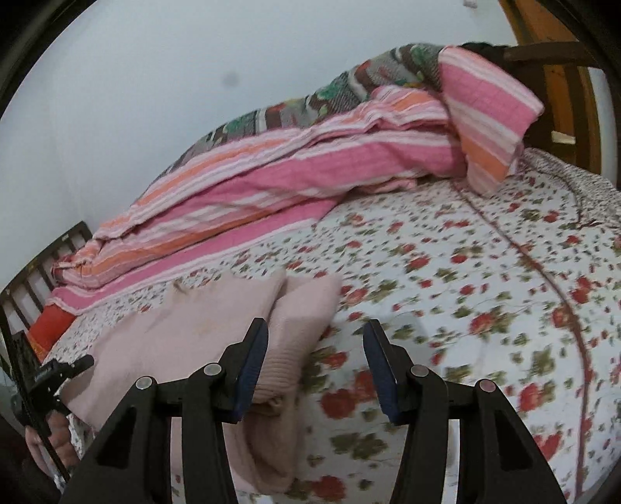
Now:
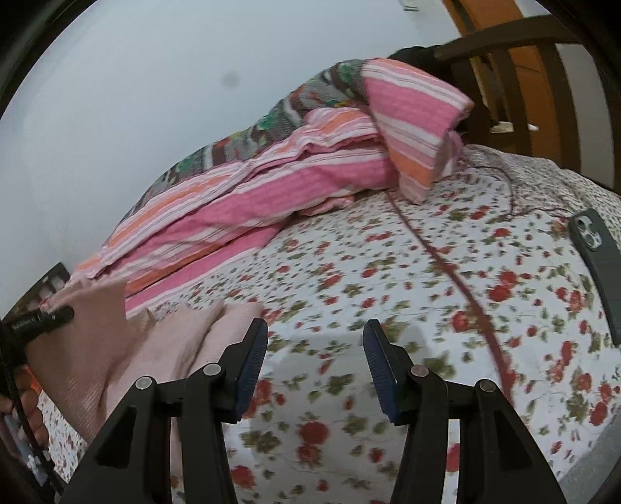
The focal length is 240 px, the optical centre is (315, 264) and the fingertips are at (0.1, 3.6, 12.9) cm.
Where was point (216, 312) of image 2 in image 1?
[280, 284]
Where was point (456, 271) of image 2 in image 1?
[543, 269]
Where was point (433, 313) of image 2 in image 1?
[535, 306]
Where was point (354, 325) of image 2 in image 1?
[458, 312]
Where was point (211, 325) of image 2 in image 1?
[277, 299]
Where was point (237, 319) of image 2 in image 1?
[316, 295]
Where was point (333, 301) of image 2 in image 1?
[428, 284]
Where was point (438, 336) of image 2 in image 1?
[542, 330]
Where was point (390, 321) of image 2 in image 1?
[497, 311]
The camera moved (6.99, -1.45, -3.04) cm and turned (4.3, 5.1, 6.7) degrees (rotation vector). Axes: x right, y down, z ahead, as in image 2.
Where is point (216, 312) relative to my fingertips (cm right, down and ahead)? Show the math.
Match in image 1: (280, 284)
Lens distortion: too large to triangulate
Estimated depth ≈ 29.0 cm
Right of the camera ≈ -12.8 cm
Down from the camera ≈ 6.3 cm
Offset = (right, down, depth) - fingertips = (-12.8, 6.3, 29.0) - (0.1, 3.6, 12.9) = (-12.9, 2.7, 16.1) cm
Would the fingertips close on that exact spot? no
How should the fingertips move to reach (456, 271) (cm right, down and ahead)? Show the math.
Match in image 1: (543, 269)
Lens distortion: too large to triangulate
Estimated depth ≈ 19.8 cm
Right of the camera ≈ 13.3 cm
Down from the camera ≈ 0.7 cm
Offset = (right, down, depth) - fingertips = (13.3, 0.7, 19.8) - (0.1, 3.6, 12.9) = (13.2, -2.9, 6.9) cm
Would the fingertips close on that exact spot? no
